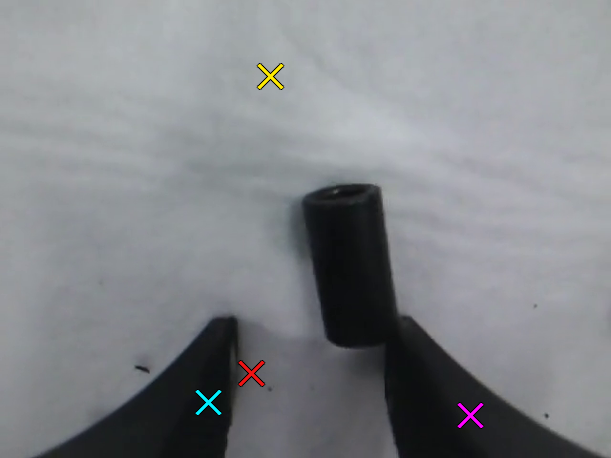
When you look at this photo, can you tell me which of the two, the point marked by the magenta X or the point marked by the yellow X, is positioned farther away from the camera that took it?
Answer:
the point marked by the yellow X
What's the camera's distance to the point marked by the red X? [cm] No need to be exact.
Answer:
13 cm
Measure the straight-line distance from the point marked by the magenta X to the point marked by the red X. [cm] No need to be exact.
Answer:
7 cm
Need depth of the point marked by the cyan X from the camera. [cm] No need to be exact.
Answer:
9 cm
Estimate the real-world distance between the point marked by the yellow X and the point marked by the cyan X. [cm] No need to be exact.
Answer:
7 cm
